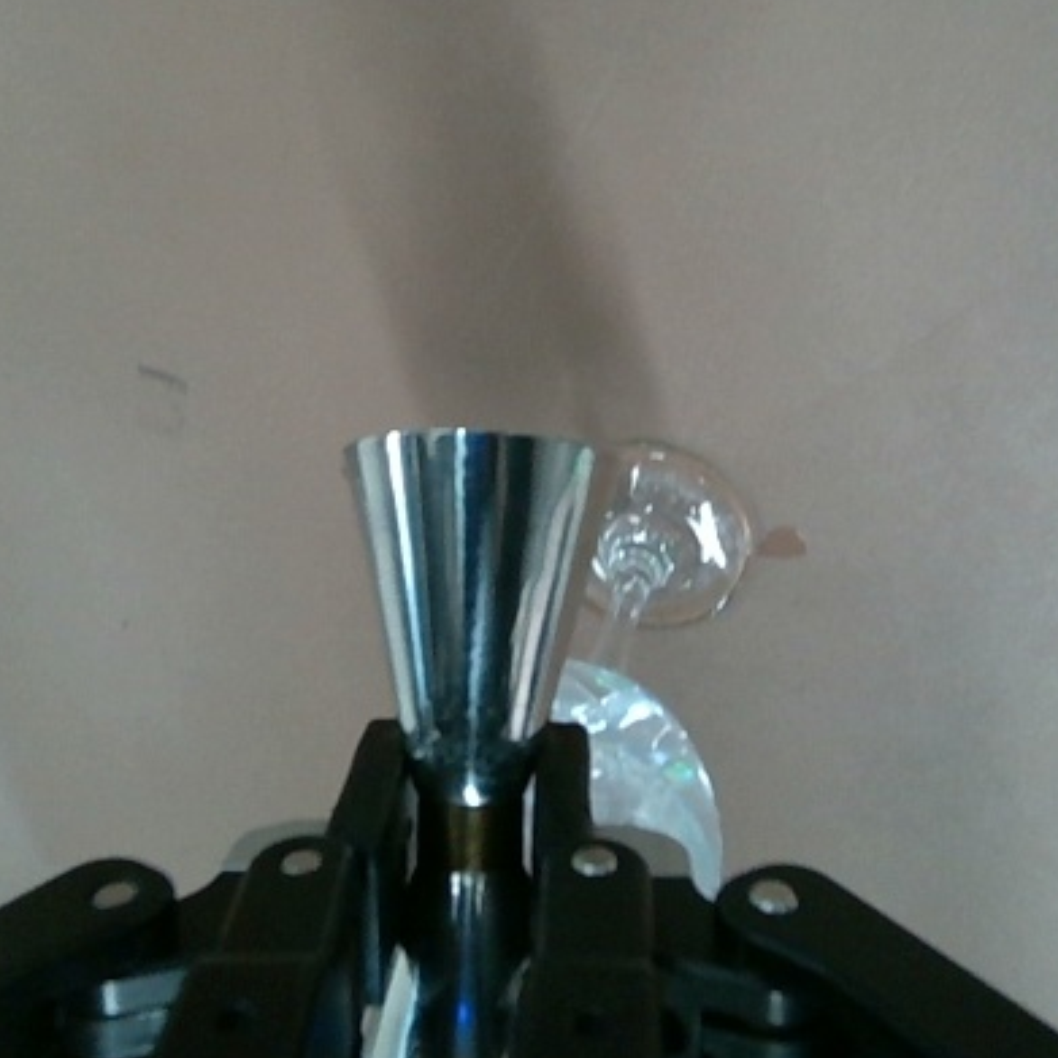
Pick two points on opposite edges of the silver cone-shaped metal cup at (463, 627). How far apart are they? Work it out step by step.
True span ≈ 5.0 cm
Edge pixels: (446, 800), (484, 434)
Apparent span = sqrt((484 - 446)^2 + (800 - 434)^2) = 368 px
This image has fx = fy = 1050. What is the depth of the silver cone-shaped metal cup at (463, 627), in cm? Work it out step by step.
Distance = focal length * true span / apparent span = 1050 * 5.0 / 368 = 14.3 cm
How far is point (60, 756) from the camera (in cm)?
47.8
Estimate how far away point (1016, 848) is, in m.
0.365
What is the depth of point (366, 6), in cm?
30.6
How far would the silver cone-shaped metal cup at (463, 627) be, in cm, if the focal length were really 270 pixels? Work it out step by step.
Distance = focal length * true span / apparent span = 270 * 5.0 / 368 = 3.7 cm
